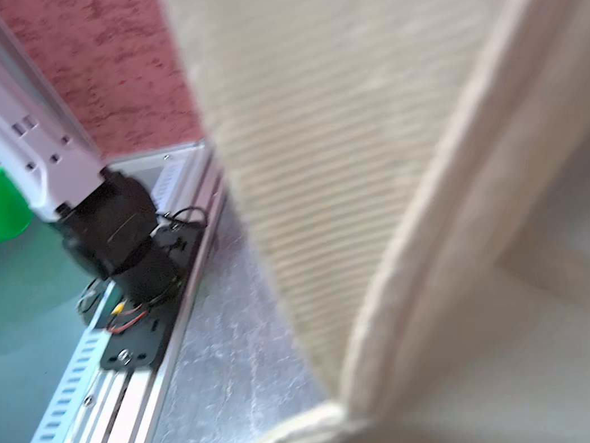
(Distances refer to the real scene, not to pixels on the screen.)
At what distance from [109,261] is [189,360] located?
0.121 metres

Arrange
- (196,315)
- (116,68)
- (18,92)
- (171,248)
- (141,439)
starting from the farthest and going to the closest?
(116,68) → (171,248) → (196,315) → (141,439) → (18,92)

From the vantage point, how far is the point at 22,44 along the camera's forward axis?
64.3 cm

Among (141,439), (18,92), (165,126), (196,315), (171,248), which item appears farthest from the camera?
(165,126)

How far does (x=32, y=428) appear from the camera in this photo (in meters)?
0.395

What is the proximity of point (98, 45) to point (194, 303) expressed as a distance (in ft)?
1.379

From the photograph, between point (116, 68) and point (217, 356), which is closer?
point (217, 356)

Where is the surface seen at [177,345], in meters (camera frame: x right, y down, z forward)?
(-0.126, 0.126, 0.413)

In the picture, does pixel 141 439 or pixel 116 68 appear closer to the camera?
pixel 141 439

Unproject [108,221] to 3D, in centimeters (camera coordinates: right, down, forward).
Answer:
(-17.5, 0.2, 37.5)

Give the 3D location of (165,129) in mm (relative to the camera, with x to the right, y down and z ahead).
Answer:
(-226, -148, 710)

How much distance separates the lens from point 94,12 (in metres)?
0.594

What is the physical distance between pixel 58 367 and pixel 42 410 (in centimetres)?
4.6

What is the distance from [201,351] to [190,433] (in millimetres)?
77

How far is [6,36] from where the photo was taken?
2.055 feet

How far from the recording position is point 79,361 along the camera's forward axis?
1.431ft

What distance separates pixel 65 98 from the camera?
698mm

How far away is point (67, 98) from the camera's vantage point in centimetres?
69.7

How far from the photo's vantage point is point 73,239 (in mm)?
359

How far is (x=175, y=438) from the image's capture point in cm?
34.2

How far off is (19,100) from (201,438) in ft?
0.984

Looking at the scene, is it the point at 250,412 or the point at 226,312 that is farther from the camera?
the point at 226,312

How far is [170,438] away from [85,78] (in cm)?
55.9
